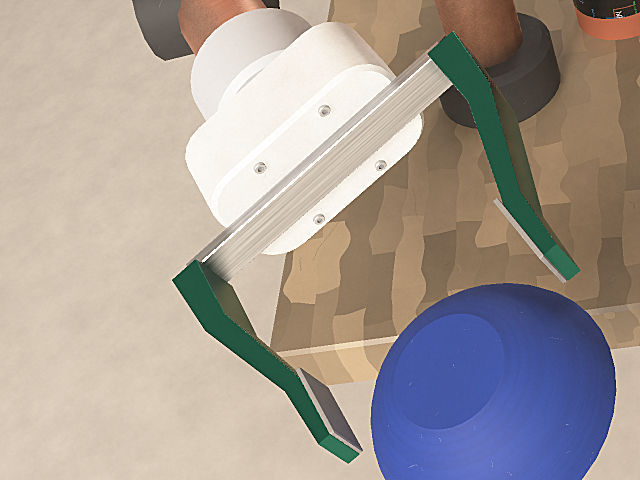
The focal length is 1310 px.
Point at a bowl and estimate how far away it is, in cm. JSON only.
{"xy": [494, 389], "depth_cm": 41.0}
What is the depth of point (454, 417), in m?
0.41
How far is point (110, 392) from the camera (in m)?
1.65
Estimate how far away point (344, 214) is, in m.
0.72
